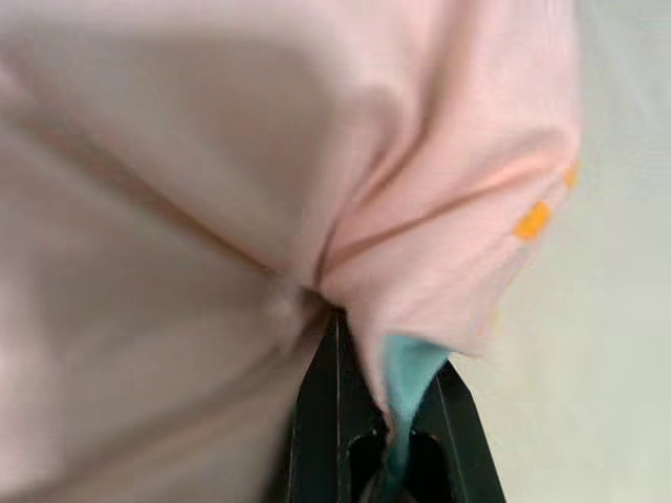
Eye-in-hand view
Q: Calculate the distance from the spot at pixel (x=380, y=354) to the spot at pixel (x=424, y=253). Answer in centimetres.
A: 1.9 cm
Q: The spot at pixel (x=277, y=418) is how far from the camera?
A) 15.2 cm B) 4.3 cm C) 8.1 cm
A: C
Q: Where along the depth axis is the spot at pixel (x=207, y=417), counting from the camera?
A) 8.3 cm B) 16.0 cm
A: A
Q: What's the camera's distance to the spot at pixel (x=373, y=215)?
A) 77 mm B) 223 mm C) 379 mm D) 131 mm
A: A
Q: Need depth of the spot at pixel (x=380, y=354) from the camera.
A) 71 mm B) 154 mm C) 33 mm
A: A
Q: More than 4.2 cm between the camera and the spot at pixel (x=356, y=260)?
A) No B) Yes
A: B
